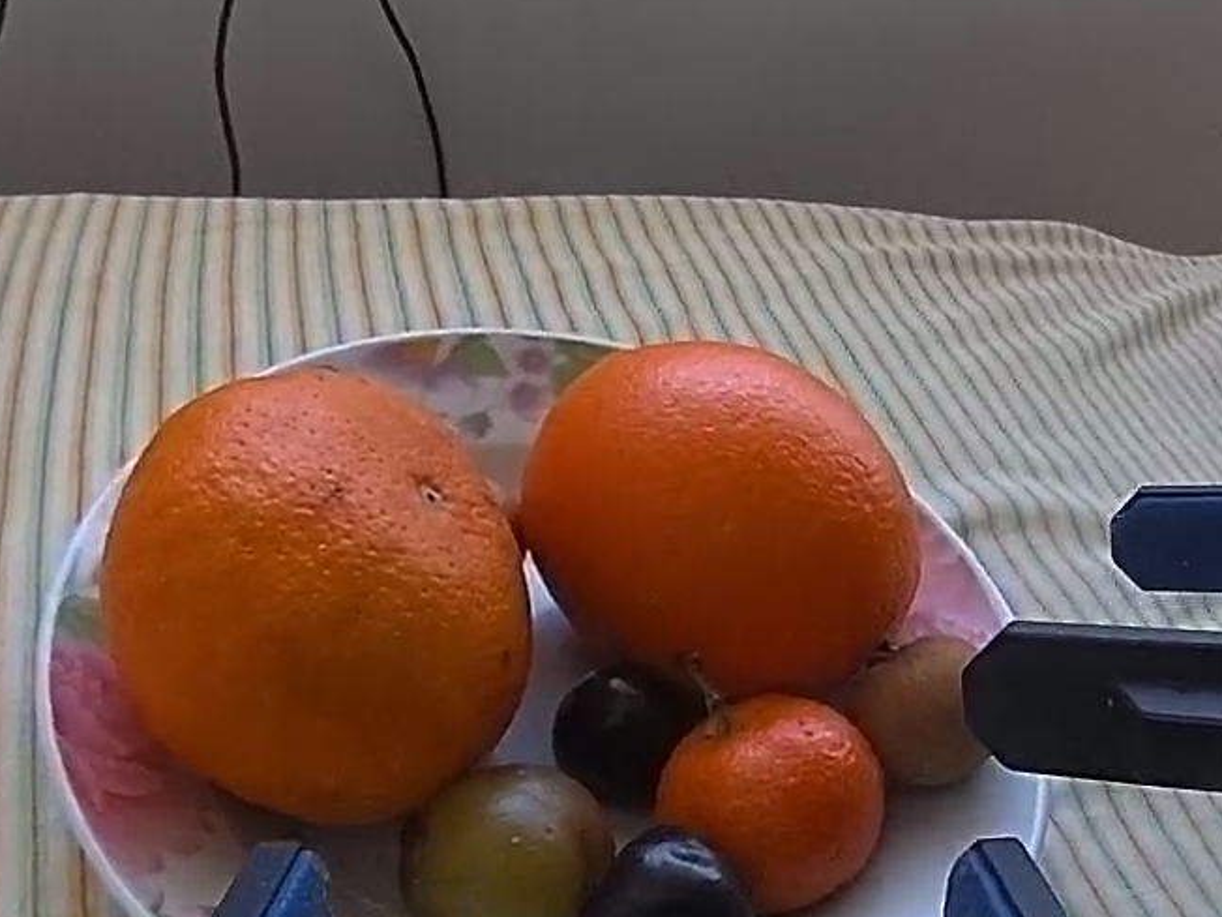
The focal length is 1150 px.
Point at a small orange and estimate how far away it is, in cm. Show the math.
Pixel: (771, 781)
Opposite edges: (703, 726), (861, 867)
Size in pixels = sqrt((861 - 703)**2 + (867 - 726)**2) = 212 px
Physical size ~ 3.5 cm
Depth = focal length * physical size / size in pixels = 1150 * 3.5 / 212 = 19.0 cm
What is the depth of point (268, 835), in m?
0.174
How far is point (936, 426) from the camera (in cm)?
32.7
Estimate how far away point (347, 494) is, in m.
0.157
